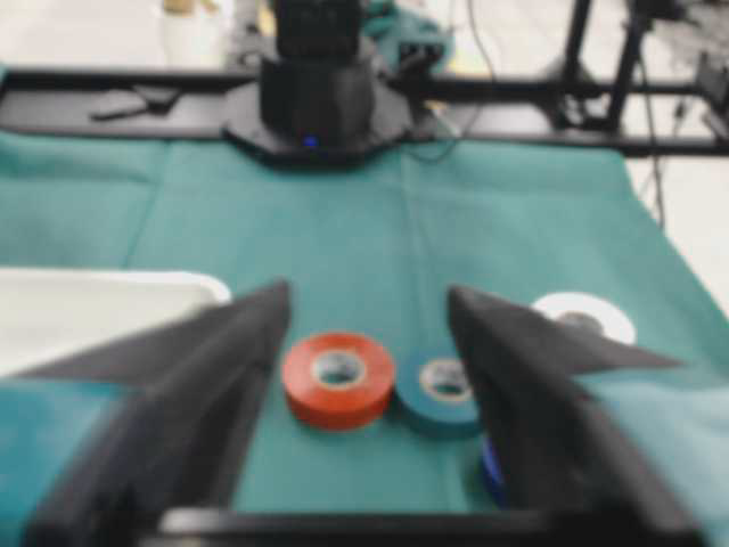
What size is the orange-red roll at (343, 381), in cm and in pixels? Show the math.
Actual size ≈ 7.1 cm
Endpoints: (283, 381), (393, 381)
Size in pixels = 393 − 283 = 110 px
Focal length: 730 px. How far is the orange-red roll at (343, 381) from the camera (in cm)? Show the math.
Depth = focal length × actual size ÷ size in pixels = 730 × 7.1 ÷ 110 = 47.1 cm
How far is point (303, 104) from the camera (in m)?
0.77
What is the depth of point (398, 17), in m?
2.96
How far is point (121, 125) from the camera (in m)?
0.82
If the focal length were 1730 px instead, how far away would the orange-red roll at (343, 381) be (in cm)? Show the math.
Depth = focal length × actual size ÷ size in pixels = 1730 × 7.1 ÷ 110 = 111.7 cm
